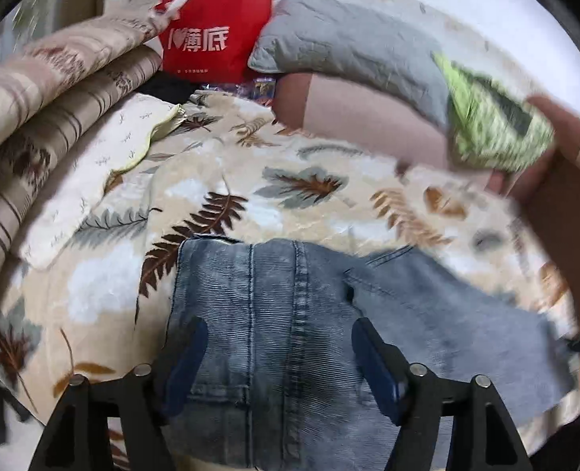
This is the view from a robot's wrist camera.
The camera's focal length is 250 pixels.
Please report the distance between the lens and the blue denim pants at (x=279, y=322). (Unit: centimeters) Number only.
16.8

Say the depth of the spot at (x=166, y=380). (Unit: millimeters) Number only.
60

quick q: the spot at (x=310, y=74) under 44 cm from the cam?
no

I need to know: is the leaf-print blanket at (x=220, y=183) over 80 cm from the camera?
no

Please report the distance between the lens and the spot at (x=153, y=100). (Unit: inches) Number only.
16.1

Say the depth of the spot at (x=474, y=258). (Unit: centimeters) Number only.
33.4

